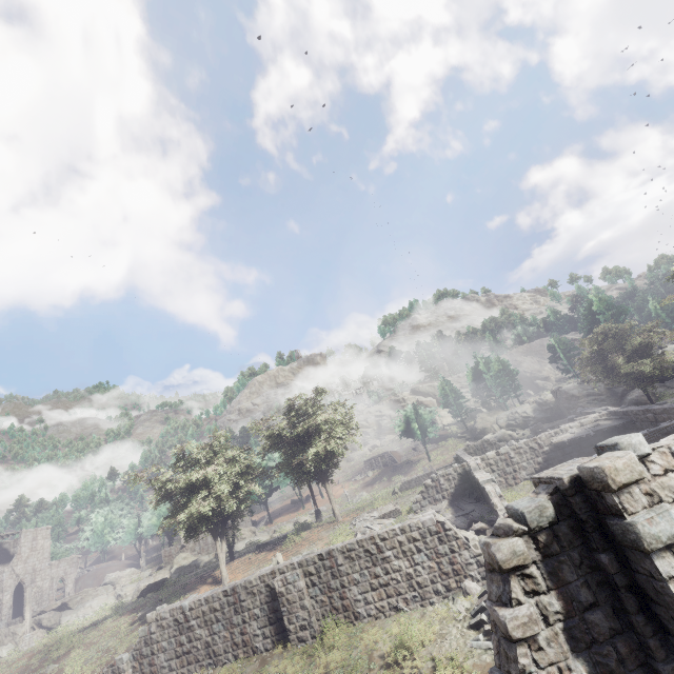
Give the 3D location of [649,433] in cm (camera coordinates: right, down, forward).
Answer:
(1218, 376, 1314)

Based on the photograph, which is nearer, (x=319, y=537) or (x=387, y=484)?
(x=319, y=537)

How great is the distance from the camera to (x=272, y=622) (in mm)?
15086

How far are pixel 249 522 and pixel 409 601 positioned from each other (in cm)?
4376

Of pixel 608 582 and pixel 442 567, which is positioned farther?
pixel 442 567

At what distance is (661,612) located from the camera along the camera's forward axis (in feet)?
18.7

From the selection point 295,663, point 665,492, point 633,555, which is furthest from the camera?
point 295,663

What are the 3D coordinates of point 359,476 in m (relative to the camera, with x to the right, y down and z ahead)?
(4.02, 24.78, 59.84)

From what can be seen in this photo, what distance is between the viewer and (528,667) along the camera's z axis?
5934 mm

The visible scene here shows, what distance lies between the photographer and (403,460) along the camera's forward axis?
5675 centimetres

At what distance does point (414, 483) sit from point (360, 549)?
1856 cm

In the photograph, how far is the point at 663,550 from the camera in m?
5.62

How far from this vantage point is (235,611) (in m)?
15.5

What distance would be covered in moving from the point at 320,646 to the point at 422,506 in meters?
11.6

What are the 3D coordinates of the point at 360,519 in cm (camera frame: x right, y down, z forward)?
(170, 1309, 2414)

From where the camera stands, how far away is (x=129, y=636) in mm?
22125

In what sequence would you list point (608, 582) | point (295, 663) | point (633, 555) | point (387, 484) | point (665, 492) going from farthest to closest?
point (387, 484), point (295, 663), point (665, 492), point (608, 582), point (633, 555)

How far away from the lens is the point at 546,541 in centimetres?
665

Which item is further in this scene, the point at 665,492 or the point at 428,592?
the point at 428,592

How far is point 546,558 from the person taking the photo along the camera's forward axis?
6.54 metres

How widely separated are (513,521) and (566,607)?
154 centimetres

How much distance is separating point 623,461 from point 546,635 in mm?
3445

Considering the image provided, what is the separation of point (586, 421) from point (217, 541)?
27102 millimetres
